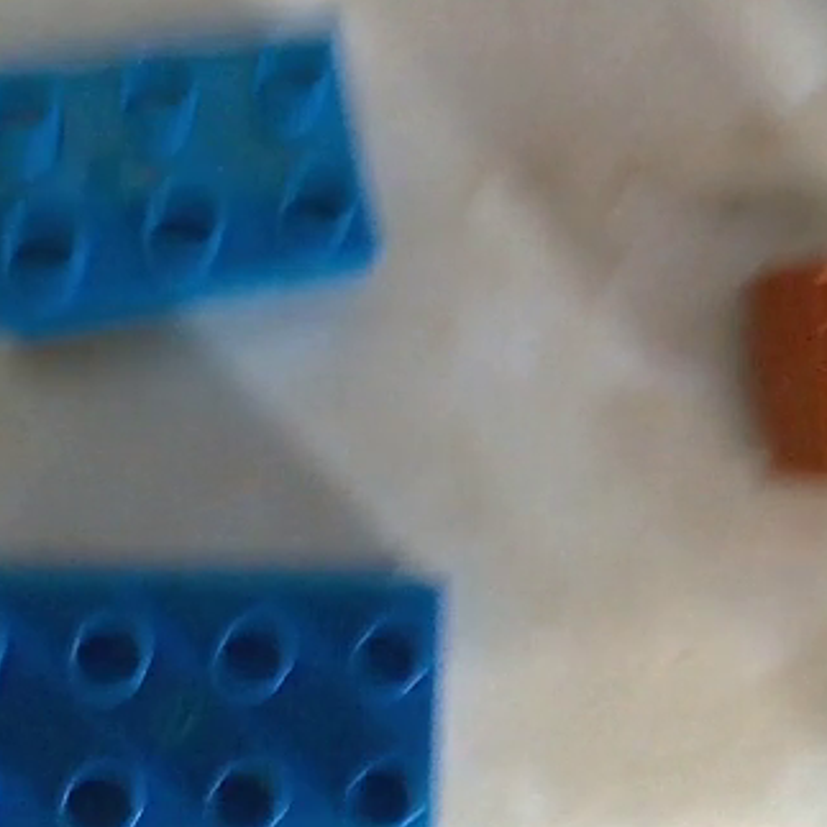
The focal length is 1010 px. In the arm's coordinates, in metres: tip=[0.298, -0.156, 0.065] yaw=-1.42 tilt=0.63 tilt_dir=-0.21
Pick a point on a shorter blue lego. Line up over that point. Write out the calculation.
Shorter blue lego: at (157, 175)
Going straight down, the gripper lands at: (348, 641)
Gap right in the image ≈ -0.023 m
Gap up in the image ≈ 0.054 m
Image right, in the arm's axes = (cos(yaw), sin(yaw)) = (cos(-1.42), sin(-1.42)) = (0.150, -0.989)
Image up, in the arm's axes = (-sin(yaw), cos(yaw)) = (0.989, 0.150)
Move = gap right × image right + gap up × image up = -0.023 × (0.150, -0.989) + 0.054 × (0.989, 0.150) = (0.050, 0.031) m
Target = tip + move = (0.298, -0.156) + (0.050, 0.031) = (0.348, -0.125) m
Length of the move = √(0.050² + 0.031²) = 0.059 m
Lined up before the move (within 0.02 m)? 0.059 ≥ 0.02, so no
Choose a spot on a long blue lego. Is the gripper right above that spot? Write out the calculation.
Long blue lego: at (162, 715)
Going straight down, the gripper lands at: (348, 641)
Gap right in the image ≈ -0.021 m
Gap up in the image ≈ -0.007 m
Image right, in the arm's axes = (cos(yaw), sin(yaw)) = (cos(-1.42), sin(-1.42)) = (0.150, -0.989)
Image up, in the arm's axes = (-sin(yaw), cos(yaw)) = (0.989, 0.150)
Move = gap right × image right + gap up × image up = -0.021 × (0.150, -0.989) + (-0.007) × (0.989, 0.150) = (-0.010, 0.020) m
Target = tip + move = (0.298, -0.156) + (-0.010, 0.020) = (0.288, -0.136) m
Length of the move = √((-0.010)² + 0.020²) = 0.022 m
Lined up (within 0.02 m)? 0.022 ≥ 0.02, so no
